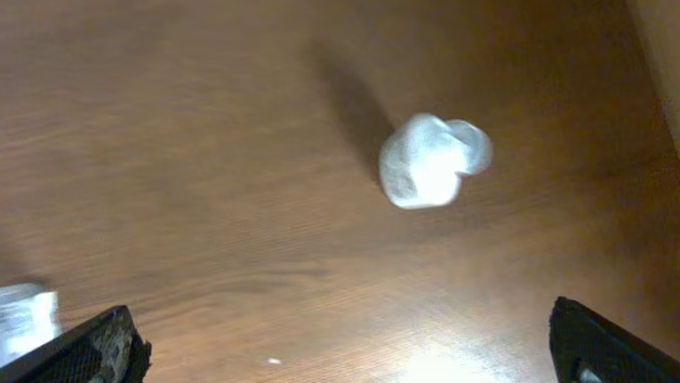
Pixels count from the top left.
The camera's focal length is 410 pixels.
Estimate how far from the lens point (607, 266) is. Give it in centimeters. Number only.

39.7

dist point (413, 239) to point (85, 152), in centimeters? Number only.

29.9

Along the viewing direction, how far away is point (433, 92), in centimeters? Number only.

38.7

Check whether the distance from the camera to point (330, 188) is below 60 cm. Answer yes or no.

Yes.

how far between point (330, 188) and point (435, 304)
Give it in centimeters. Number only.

14.1

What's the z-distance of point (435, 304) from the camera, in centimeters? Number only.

37.2

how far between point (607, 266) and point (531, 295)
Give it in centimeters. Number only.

8.3

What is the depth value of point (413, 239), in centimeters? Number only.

37.4

